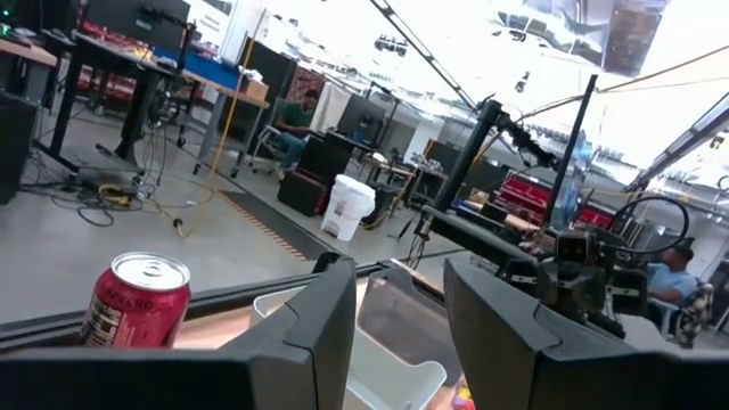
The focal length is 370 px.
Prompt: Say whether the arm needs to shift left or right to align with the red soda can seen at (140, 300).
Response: left

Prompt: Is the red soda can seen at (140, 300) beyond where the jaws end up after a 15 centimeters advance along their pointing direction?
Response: no

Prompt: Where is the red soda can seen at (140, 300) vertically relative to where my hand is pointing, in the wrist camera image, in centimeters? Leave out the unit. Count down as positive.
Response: 9.3

